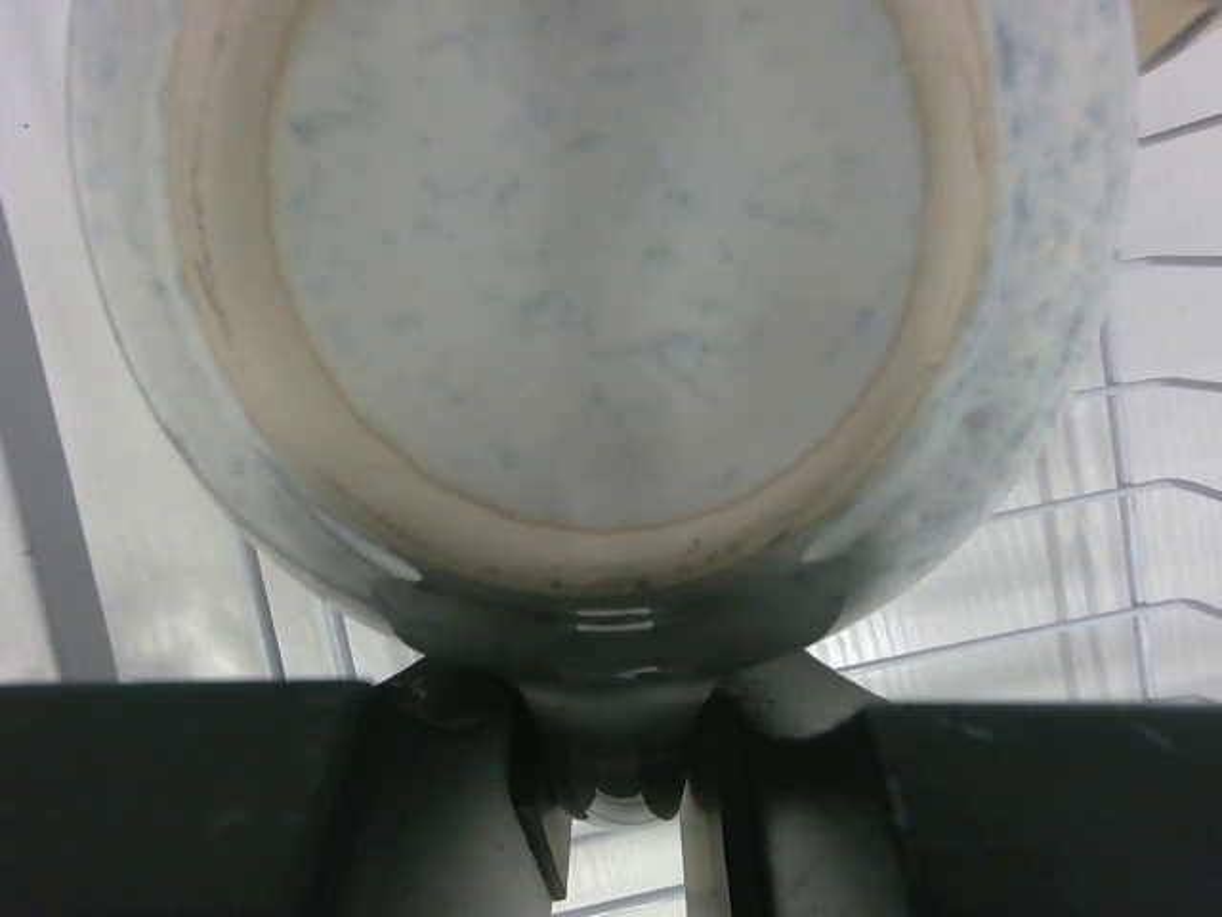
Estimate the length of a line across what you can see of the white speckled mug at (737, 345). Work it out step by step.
Physical span ~ 9.5 cm
Endpoints: (123, 345), (1077, 345)
Span in pixels = 1077 - 123 = 954 px
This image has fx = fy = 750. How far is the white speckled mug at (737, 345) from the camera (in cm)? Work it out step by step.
Distance = focal length * physical span / span in pixels = 750 * 9.5 / 954 = 7.5 cm
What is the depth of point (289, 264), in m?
0.07
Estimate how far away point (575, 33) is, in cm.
6.4
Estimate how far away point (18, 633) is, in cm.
19.1
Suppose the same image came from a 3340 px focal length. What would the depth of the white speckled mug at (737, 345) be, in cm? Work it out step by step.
Distance = focal length * physical span / span in pixels = 3340 * 9.5 / 954 = 33.3 cm
